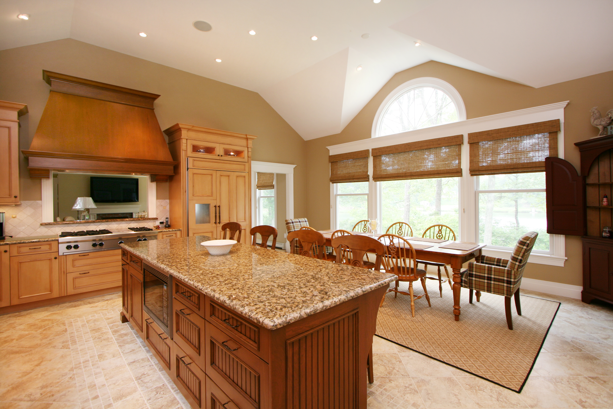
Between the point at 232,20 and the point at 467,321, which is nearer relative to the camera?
the point at 467,321

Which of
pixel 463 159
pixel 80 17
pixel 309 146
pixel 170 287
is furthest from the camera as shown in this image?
pixel 309 146

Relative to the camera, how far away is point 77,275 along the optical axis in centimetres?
356

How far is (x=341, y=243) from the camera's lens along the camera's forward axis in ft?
7.14

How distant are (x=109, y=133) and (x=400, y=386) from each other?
4653 millimetres

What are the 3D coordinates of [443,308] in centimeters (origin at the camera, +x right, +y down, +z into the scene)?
(166, 126, 330)

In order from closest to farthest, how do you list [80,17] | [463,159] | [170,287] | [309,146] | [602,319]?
[170,287] < [602,319] < [80,17] < [463,159] < [309,146]

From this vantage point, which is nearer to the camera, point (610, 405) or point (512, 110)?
point (610, 405)

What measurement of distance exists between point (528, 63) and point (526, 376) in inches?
144

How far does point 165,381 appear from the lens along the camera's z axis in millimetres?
2025

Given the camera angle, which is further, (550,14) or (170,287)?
(550,14)

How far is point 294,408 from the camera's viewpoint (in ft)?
3.42

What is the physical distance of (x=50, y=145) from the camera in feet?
11.3

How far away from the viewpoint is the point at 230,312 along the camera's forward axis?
1.17 metres

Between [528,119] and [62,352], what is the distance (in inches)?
236

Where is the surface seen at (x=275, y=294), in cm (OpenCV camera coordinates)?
(-14, 39, 119)

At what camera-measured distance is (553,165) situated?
358cm

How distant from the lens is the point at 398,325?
9.37ft

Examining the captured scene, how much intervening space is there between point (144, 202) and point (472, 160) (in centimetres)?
542

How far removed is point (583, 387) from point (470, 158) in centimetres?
320

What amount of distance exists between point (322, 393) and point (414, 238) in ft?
10.2

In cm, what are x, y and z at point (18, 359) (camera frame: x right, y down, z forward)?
(-242, 130, 228)

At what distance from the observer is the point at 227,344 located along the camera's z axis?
1.21 meters
